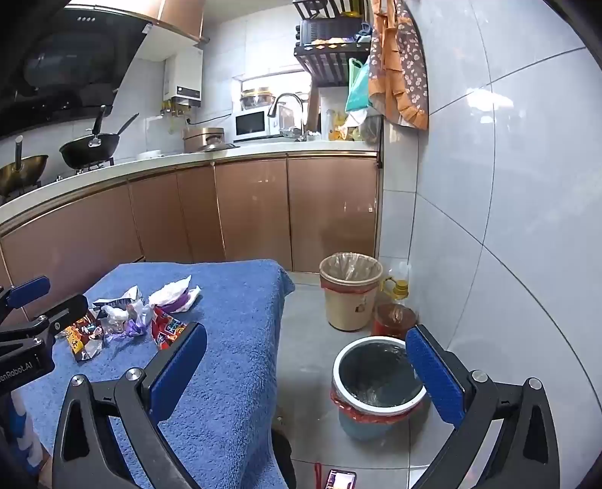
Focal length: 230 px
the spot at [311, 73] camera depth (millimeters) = 1192
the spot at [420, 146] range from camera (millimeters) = 768
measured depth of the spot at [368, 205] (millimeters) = 1140
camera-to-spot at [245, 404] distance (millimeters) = 239
